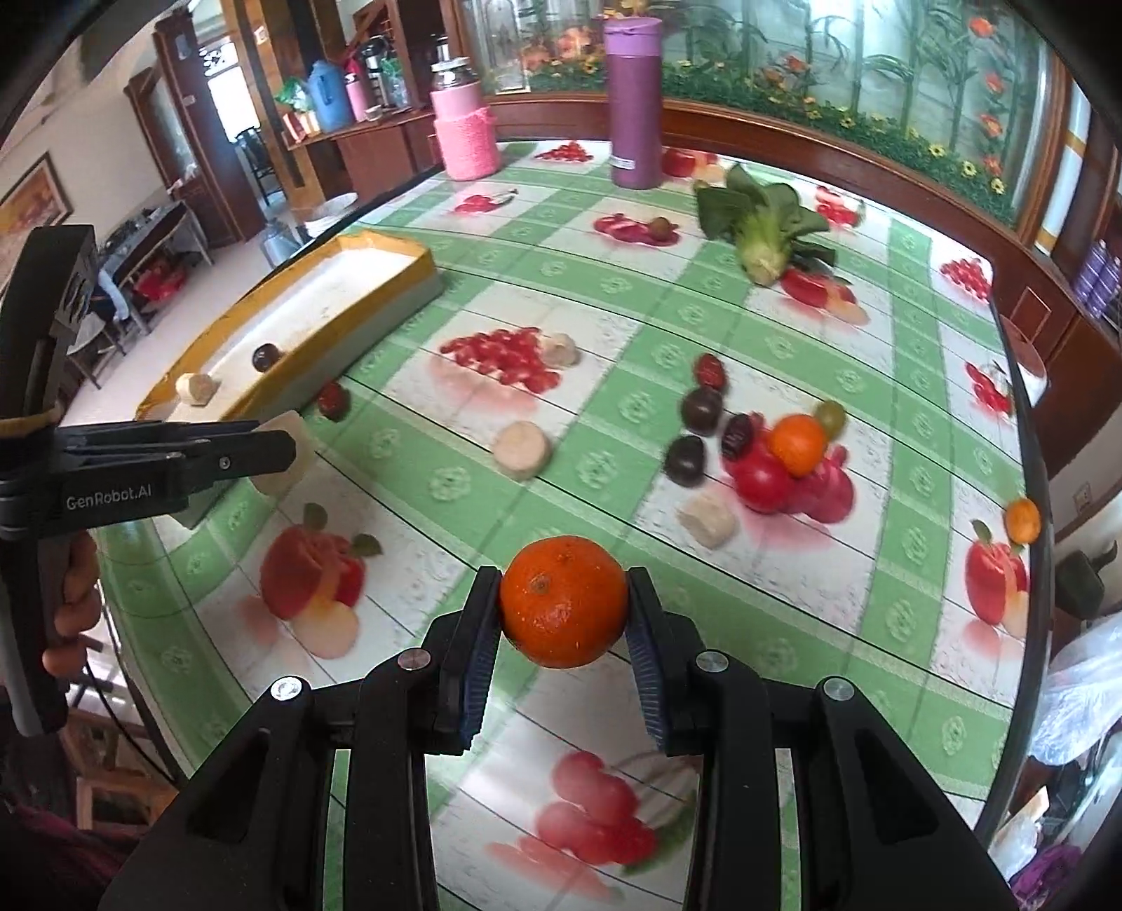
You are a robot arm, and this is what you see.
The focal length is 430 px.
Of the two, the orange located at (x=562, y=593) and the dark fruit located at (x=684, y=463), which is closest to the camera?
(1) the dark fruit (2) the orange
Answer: (2)
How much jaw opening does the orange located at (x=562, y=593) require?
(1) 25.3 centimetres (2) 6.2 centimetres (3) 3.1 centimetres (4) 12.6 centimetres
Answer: (3)
